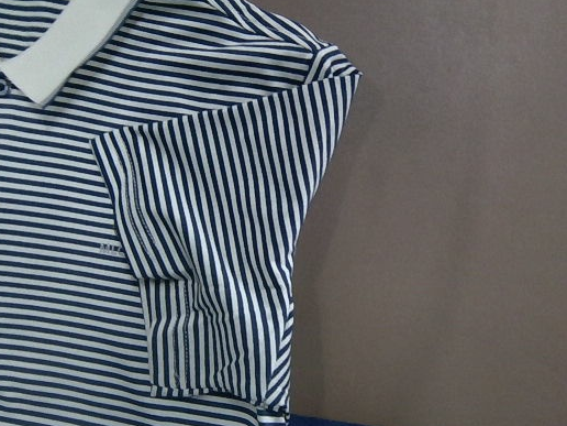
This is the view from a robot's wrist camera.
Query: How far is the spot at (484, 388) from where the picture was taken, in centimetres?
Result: 28.2 centimeters
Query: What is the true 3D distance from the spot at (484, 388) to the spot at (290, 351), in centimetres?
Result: 11.2 centimeters
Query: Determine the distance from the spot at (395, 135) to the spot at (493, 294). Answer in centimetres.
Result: 10.8 centimeters
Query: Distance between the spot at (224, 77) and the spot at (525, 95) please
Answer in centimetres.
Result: 17.8 centimeters
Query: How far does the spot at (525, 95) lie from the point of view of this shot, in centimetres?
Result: 29.2 centimeters
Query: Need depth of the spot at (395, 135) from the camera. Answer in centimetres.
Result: 30.0 centimeters
